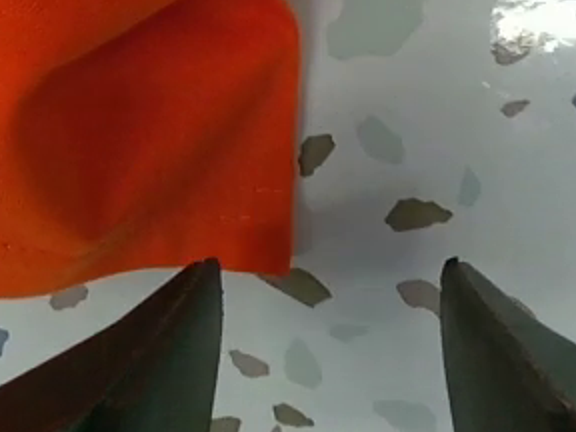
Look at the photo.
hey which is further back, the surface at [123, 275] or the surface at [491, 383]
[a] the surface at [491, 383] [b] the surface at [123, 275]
[b]
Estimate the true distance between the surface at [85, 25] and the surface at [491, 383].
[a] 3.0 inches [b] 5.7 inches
[a]
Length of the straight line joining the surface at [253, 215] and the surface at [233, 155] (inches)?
0.6 inches.
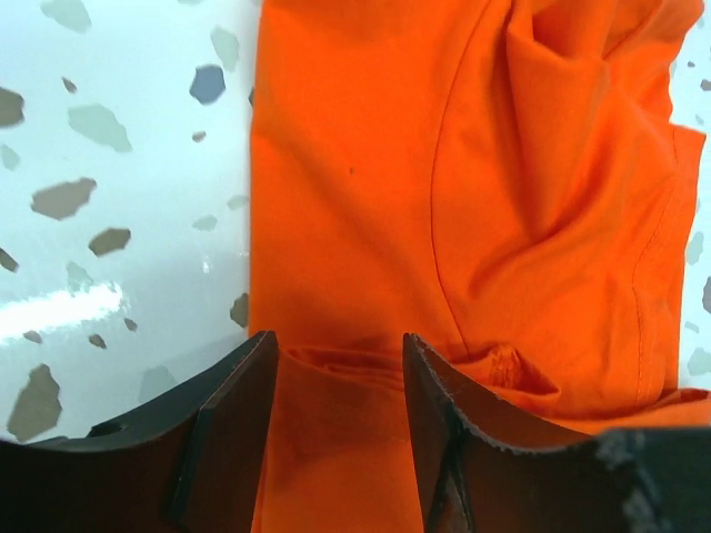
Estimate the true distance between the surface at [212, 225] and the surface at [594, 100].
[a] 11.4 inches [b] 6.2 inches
[b]
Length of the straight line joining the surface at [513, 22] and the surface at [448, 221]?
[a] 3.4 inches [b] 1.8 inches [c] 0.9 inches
[a]
